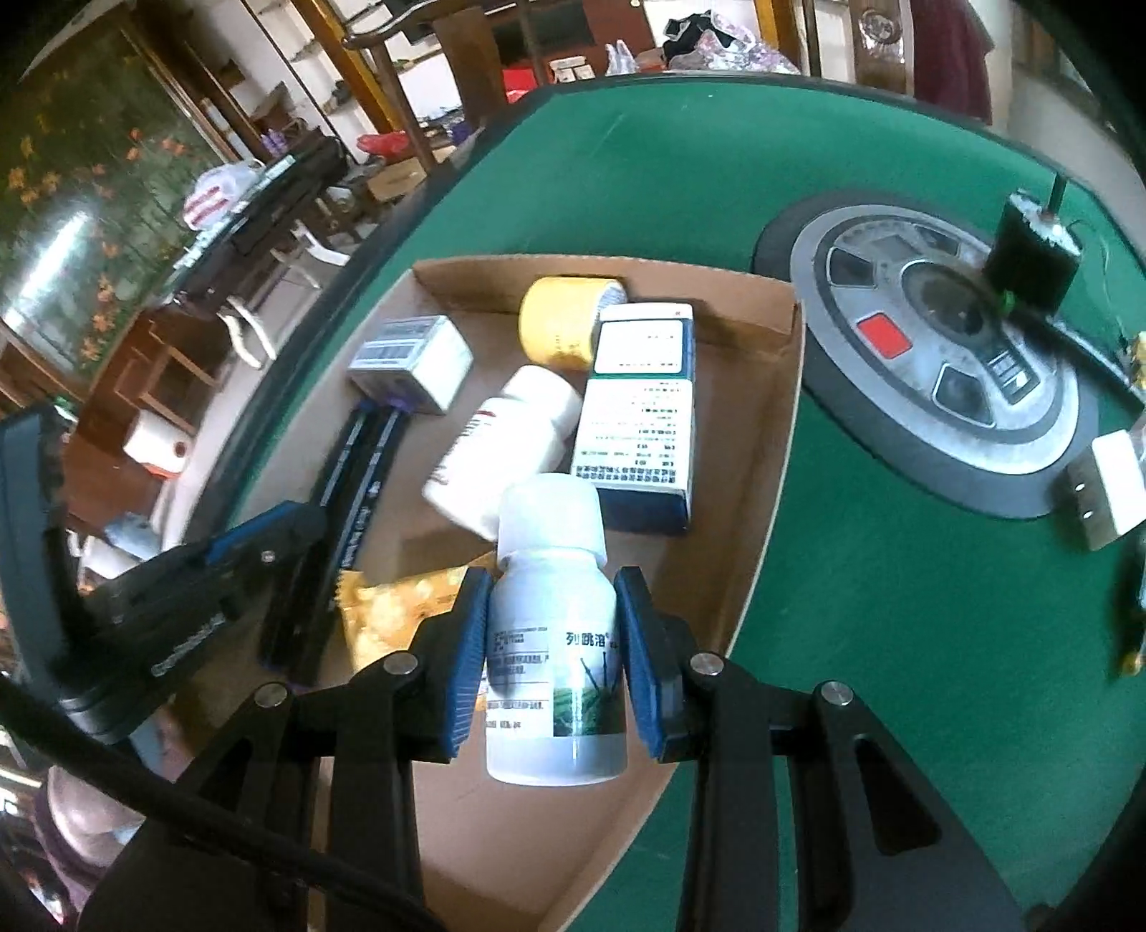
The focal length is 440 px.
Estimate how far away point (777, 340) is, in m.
0.16
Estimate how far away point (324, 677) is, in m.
0.16
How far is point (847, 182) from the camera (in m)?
0.21
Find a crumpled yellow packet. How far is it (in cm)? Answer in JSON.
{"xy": [402, 610], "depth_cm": 13.7}
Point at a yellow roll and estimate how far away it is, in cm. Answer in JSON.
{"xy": [565, 322], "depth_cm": 15.6}
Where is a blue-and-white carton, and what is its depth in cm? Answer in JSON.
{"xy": [640, 409], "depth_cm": 13.5}
